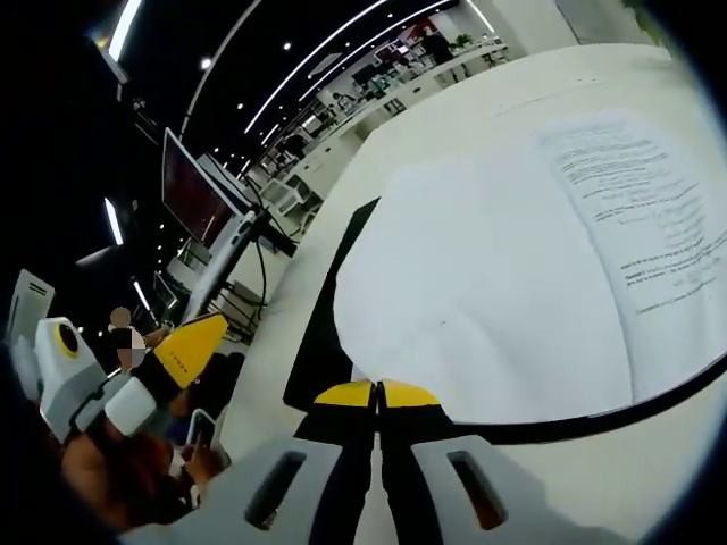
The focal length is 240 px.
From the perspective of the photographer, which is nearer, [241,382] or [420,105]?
[241,382]

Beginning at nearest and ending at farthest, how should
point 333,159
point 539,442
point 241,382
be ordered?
point 539,442 → point 241,382 → point 333,159

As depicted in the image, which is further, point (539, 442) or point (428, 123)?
point (428, 123)

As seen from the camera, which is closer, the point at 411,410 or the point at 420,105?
the point at 411,410

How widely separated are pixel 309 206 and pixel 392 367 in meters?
3.238

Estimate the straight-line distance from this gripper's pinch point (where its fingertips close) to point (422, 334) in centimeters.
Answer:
4.7

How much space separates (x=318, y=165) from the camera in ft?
7.869

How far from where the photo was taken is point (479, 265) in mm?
160

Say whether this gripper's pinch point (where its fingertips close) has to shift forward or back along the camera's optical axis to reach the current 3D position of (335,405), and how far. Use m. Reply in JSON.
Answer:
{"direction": "back", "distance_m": 0.043}

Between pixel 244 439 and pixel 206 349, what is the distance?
0.723 ft

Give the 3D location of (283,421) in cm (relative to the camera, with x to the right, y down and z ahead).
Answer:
(-9.3, 14.8, 20.5)

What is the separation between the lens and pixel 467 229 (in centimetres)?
18.9

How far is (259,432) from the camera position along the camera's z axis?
0.717 ft

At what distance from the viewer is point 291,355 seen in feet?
0.880

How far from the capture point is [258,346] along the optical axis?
353 millimetres

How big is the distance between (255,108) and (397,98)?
4212mm

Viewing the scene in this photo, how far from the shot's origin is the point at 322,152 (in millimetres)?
2314

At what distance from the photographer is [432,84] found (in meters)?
1.542

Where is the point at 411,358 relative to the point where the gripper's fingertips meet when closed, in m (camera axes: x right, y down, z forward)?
(0.021, -0.011, 0.022)

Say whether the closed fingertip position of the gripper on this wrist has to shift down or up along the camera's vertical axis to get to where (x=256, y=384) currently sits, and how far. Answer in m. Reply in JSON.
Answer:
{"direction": "down", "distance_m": 0.087}

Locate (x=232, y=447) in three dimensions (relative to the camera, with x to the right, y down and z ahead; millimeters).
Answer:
(-200, 240, 233)

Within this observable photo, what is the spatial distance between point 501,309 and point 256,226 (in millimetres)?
419

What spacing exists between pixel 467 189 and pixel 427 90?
2.121 m

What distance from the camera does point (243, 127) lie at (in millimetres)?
4217

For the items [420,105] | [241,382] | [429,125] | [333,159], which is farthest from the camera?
[333,159]

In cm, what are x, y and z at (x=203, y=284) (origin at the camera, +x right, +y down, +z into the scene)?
(-31.1, 1.0, 36.3)

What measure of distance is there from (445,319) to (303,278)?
283mm
